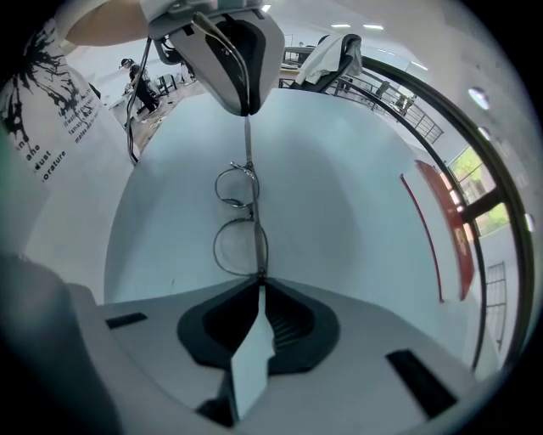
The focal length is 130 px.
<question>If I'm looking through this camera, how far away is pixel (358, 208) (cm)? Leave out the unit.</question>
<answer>15.3</answer>
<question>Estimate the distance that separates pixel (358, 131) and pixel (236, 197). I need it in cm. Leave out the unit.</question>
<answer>35.6</answer>
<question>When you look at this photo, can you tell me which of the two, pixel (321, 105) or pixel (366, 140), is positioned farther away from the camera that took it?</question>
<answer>pixel (321, 105)</answer>
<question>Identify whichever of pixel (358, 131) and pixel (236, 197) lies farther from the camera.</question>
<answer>pixel (358, 131)</answer>
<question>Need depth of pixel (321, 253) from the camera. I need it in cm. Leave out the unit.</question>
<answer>12.7</answer>
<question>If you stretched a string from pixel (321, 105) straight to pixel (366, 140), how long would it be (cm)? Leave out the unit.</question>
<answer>18.9</answer>
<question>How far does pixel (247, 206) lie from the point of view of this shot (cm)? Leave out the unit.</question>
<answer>14.5</answer>
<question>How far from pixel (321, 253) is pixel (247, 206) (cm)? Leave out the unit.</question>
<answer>9.7</answer>
